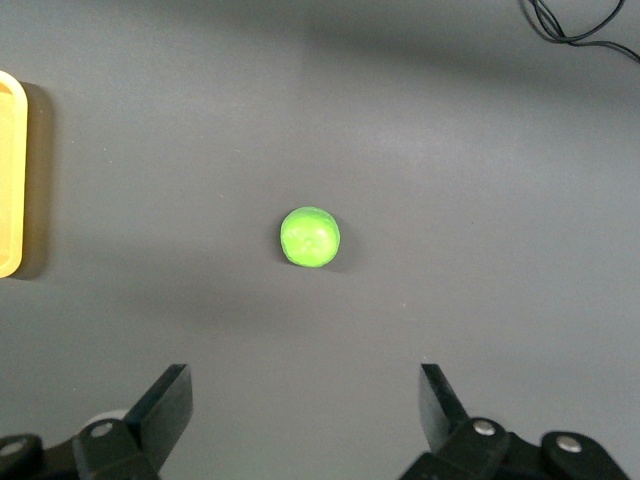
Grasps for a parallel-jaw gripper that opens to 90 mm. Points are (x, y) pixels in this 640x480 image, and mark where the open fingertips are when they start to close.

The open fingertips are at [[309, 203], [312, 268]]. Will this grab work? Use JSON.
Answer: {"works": true}

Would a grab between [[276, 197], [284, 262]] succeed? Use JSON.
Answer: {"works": false, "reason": "slips"}

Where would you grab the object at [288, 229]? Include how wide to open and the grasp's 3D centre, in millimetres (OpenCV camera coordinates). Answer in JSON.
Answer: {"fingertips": [[273, 228], [345, 243]], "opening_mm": 90, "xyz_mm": [-15, -6, 476]}

